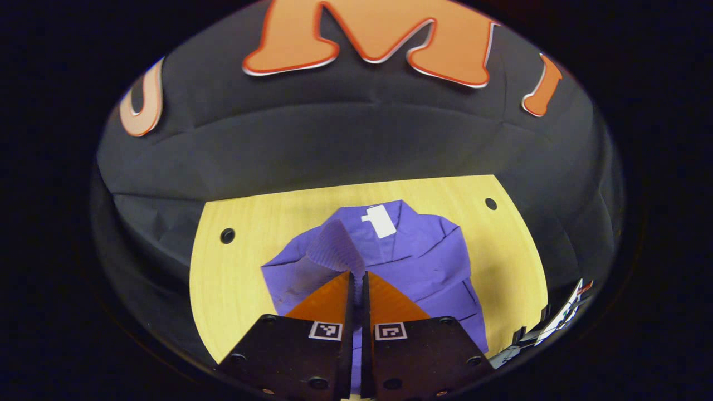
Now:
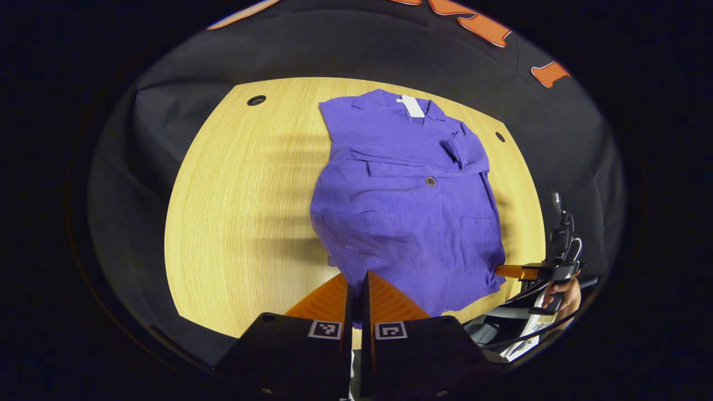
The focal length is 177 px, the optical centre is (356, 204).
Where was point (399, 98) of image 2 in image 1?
[364, 214]
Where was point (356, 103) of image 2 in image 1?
[319, 236]
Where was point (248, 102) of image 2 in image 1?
[221, 238]
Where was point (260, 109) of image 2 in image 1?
[234, 250]
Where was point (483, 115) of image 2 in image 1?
[468, 178]
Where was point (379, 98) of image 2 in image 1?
[344, 218]
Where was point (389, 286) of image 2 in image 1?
on the gripper
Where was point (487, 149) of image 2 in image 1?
[474, 238]
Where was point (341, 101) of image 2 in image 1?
[304, 236]
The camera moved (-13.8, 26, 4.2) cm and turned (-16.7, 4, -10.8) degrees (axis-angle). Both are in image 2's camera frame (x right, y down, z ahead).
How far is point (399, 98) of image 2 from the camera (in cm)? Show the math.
In image 1: (364, 214)
Lens distortion: too large to triangulate
Depth ~ 46.6 cm
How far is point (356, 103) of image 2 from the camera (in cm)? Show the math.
In image 1: (319, 236)
Lens distortion: too large to triangulate
Depth ~ 42.4 cm
